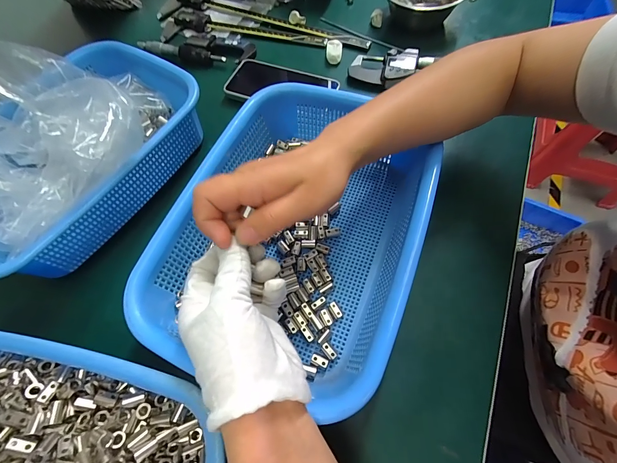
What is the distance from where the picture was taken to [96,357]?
20.5cm

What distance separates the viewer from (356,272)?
11.39 inches

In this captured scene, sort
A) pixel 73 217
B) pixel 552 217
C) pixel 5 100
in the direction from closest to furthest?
pixel 73 217 → pixel 5 100 → pixel 552 217

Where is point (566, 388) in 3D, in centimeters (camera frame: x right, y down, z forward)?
(17.7, 10.8, 19.9)

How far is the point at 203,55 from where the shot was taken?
44.1cm

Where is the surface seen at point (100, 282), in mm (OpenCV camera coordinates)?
(-235, 58, 327)

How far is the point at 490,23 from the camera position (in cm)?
46.2

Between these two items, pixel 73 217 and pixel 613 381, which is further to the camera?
pixel 73 217

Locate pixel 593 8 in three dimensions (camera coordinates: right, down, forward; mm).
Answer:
(1417, -1108, 1438)

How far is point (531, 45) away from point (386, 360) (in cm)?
27.3

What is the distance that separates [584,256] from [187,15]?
2.111 feet

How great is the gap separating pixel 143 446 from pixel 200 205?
0.170 metres

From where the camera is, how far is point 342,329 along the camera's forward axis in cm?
26.6

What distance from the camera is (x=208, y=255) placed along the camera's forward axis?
0.691 ft

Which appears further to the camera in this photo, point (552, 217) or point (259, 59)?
point (552, 217)

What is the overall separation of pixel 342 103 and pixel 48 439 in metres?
0.363

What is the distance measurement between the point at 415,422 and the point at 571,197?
1.436 metres

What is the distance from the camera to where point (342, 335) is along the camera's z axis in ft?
0.866

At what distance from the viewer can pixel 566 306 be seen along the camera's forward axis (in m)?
0.224

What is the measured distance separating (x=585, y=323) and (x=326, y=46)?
1.495ft

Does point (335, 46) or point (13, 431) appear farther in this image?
point (335, 46)

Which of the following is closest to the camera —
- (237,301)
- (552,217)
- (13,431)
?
(237,301)

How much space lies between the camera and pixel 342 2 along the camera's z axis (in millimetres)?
511
